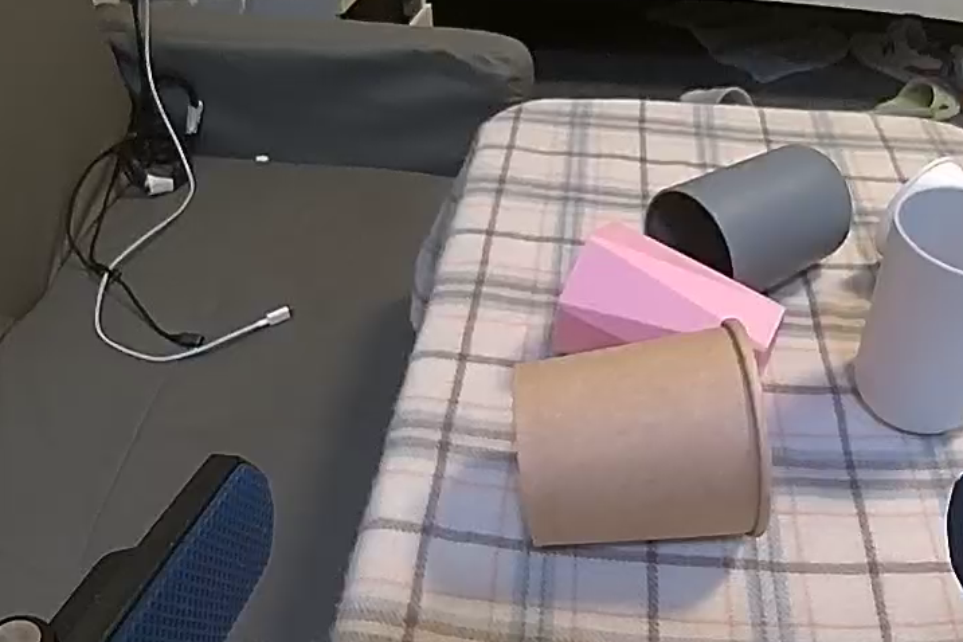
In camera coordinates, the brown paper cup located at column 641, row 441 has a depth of 28.4 centimeters.
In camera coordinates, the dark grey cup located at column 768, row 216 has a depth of 42.3 centimeters.
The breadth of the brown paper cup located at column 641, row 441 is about 8.8 centimeters.
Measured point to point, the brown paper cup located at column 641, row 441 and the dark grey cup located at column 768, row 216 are 17.6 centimeters apart.
